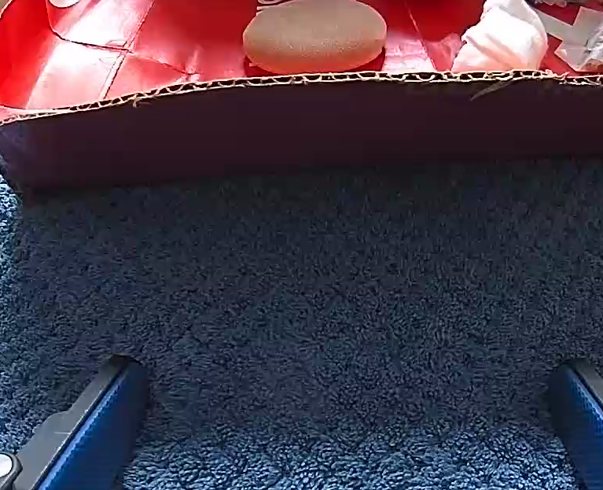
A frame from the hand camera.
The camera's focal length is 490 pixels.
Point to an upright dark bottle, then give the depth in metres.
There isn't an upright dark bottle in this view.
Give the pixel coordinates of a cardboard box.
(x=390, y=125)
Where along the depth axis is the blue towel at pixel (x=351, y=274), counting from the camera? Reply in plain English.
I'd say 0.12 metres.
